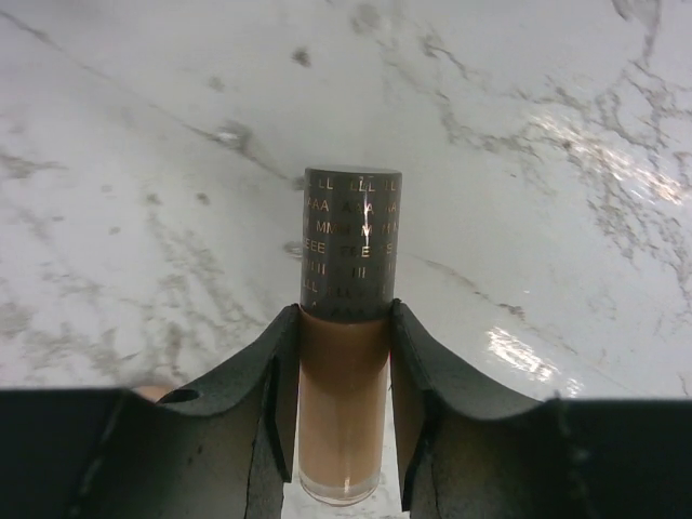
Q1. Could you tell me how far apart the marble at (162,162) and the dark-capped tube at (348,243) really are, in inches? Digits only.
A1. 5.5

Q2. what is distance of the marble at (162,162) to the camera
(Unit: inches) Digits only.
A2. 8.6

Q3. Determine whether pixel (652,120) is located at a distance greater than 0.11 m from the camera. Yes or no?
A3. yes

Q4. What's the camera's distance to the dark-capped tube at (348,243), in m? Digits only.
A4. 0.127

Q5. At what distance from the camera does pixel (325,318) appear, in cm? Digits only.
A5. 13.1

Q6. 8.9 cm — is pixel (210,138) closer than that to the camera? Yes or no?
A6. no

